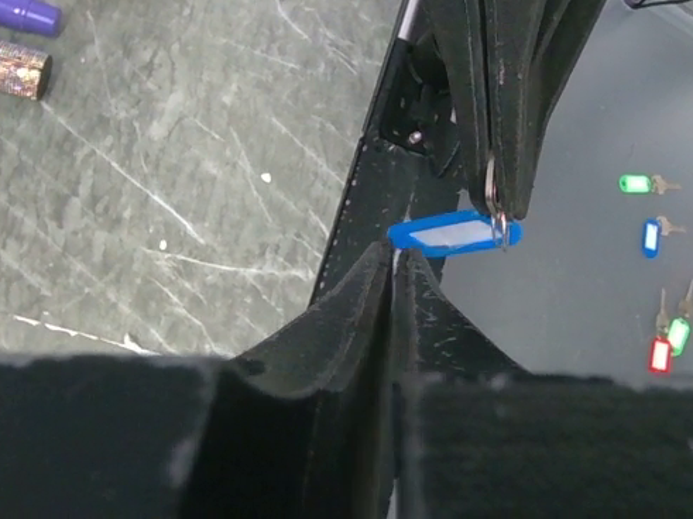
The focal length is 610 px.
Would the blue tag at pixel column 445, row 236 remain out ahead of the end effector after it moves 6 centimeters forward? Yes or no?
no
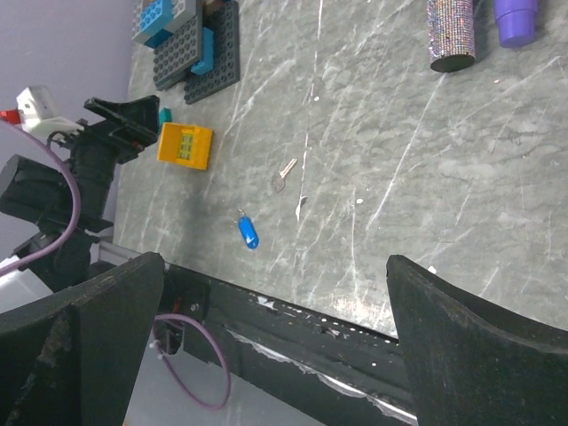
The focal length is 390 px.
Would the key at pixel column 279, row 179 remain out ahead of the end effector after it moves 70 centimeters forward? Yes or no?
no
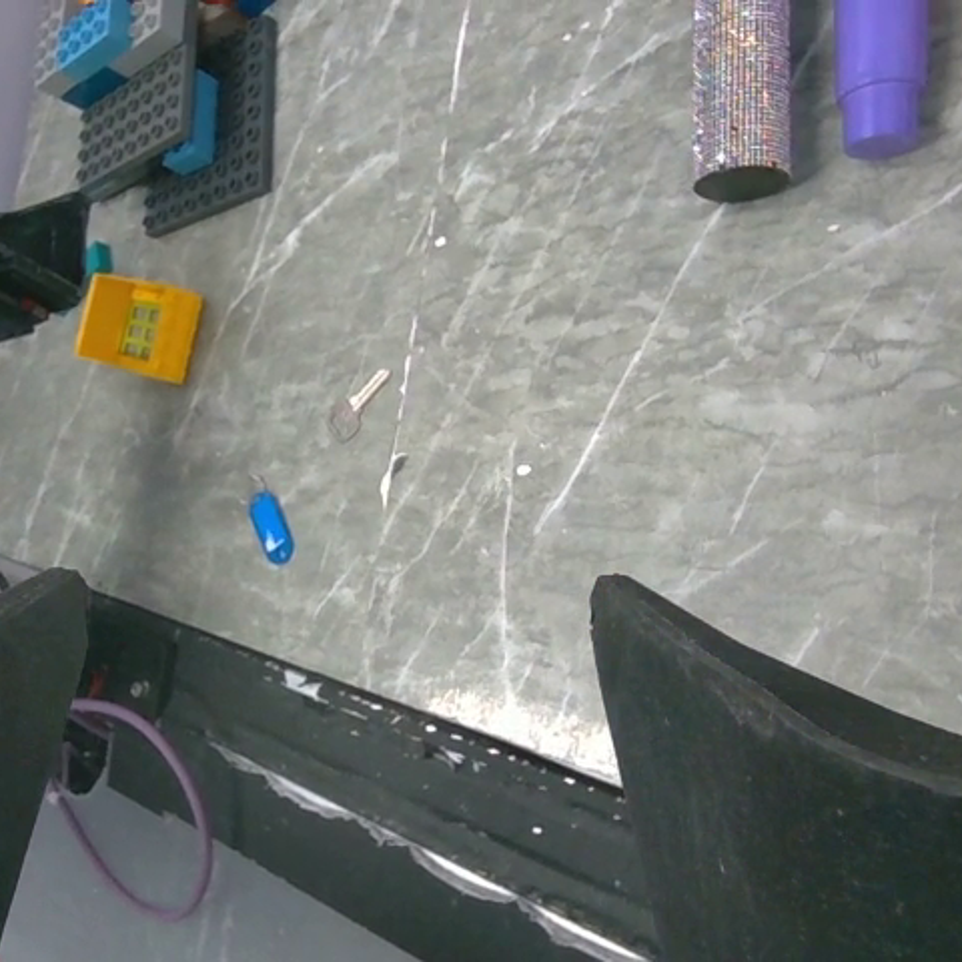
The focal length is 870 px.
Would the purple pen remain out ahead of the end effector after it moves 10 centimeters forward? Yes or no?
yes
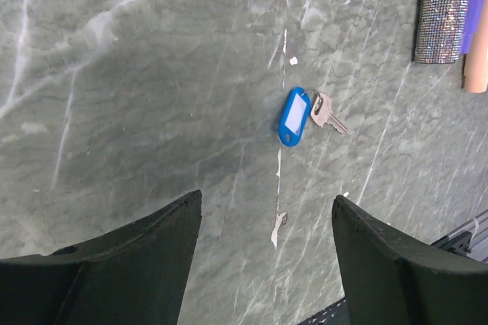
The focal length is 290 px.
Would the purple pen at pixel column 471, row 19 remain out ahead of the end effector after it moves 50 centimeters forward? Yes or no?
no
